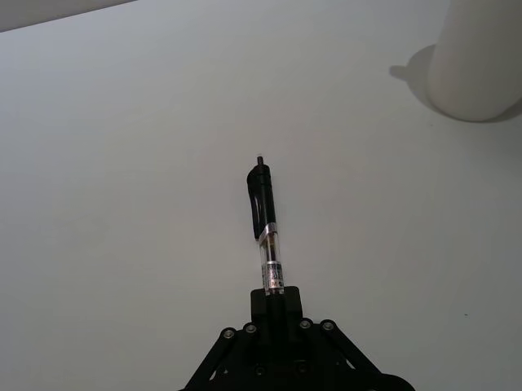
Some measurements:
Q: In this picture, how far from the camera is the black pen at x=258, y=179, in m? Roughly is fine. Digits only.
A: 0.20
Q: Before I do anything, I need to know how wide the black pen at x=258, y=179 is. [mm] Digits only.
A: 14
